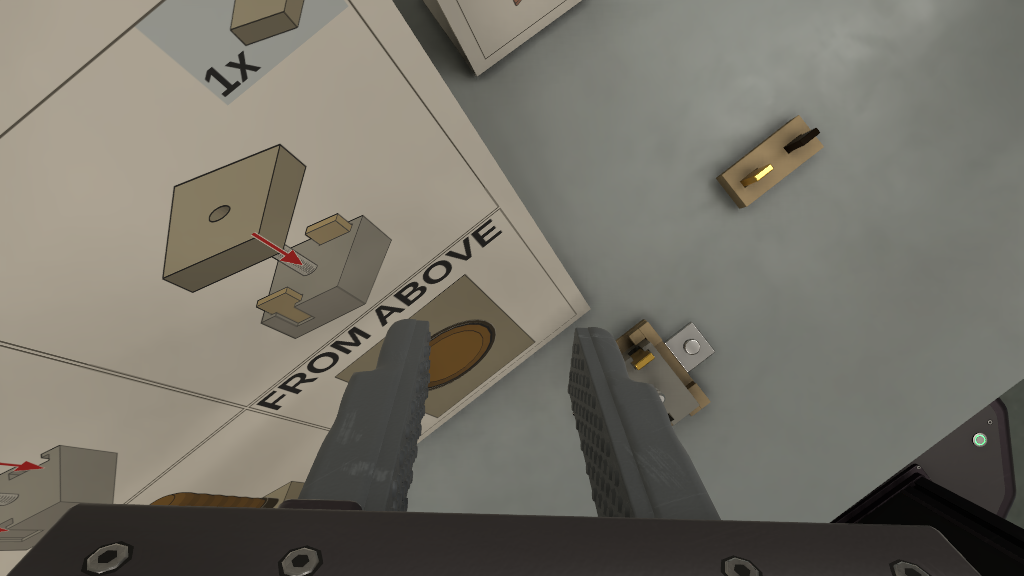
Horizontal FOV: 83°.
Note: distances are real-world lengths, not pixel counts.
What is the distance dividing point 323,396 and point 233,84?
0.522 feet

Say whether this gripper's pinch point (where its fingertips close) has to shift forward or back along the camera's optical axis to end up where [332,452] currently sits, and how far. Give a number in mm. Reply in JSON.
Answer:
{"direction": "back", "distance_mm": 60}

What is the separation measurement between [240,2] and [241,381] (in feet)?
0.480

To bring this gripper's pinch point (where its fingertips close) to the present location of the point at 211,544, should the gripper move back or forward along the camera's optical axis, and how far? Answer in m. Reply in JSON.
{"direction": "back", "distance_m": 0.096}

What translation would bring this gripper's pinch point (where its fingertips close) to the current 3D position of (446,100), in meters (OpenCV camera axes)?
(-0.017, -0.078, 0.021)

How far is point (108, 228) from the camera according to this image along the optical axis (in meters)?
0.154

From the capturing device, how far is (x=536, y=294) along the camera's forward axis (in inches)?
12.06

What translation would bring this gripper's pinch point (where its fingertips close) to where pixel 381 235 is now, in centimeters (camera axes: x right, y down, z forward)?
(-4.4, -3.8, 4.9)

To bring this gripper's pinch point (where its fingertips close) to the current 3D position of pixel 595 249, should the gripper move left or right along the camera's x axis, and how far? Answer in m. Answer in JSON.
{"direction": "right", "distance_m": 0.055}

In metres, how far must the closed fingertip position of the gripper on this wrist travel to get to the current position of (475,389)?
0.193

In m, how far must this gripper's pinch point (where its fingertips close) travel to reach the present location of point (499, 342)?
0.161

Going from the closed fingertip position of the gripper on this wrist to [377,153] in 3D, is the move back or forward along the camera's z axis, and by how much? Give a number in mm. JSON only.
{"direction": "forward", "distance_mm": 21}

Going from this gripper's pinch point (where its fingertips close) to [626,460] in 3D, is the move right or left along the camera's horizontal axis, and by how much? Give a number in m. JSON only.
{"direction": "right", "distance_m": 0.024}

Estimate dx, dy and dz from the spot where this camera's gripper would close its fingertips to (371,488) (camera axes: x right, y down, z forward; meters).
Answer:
(-0.020, 0.014, -0.067)

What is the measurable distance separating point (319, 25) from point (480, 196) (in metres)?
0.093

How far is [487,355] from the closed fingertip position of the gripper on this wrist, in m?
0.165

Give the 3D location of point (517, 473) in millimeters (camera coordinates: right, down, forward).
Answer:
(3, 116, 366)

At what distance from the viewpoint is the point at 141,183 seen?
0.150 metres

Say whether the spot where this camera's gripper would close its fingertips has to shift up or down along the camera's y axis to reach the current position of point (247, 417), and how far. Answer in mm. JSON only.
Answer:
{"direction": "down", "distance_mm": 36}

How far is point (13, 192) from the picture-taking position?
0.445ft
